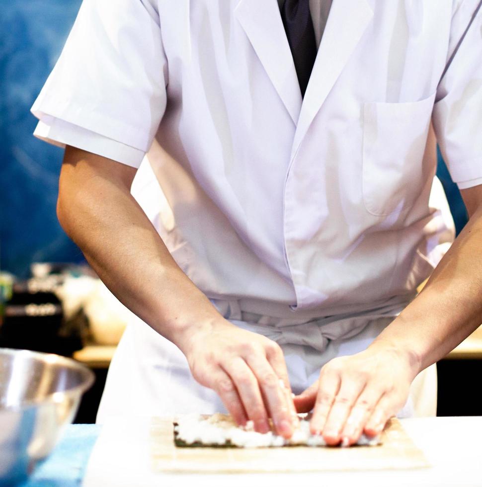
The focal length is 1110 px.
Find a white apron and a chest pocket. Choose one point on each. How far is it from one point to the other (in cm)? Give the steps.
White apron: at (298, 340), depth ≈ 137.0 cm
Chest pocket: at (394, 153), depth ≈ 133.7 cm
Difference in the image plane ≈ 25.5 cm
Depth difference = 137.0 − 133.7 = 3.3 cm
Straight-line distance = √(difference in the image plane² + depth difference²) = √(25.5² + 3.3²) = 25.7 cm
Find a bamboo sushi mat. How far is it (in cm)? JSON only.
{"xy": [285, 455], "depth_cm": 105.7}
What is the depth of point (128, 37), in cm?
130.8
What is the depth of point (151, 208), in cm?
145.3
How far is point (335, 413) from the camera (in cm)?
110.6
